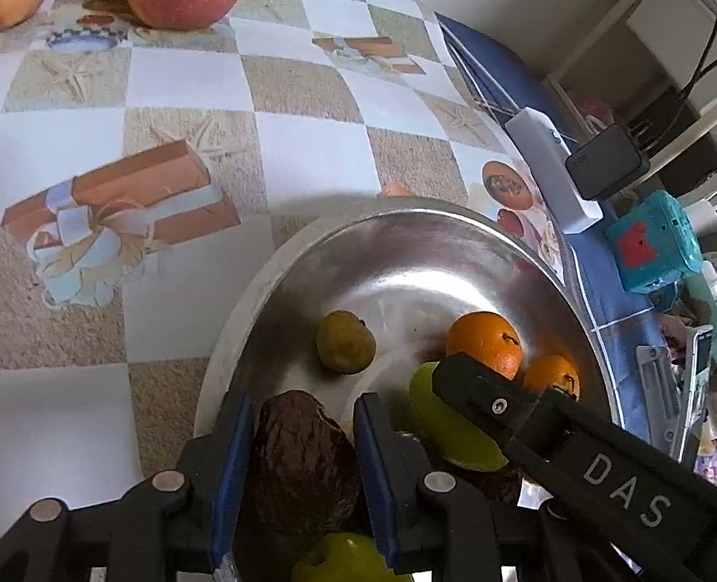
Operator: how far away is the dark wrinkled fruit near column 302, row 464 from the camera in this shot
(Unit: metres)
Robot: 0.102
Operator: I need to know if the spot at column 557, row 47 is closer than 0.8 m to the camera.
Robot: Yes.
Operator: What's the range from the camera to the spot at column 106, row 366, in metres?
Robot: 0.129
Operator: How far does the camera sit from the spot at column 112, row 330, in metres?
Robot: 0.135
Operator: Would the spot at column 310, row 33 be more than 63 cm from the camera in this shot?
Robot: No.
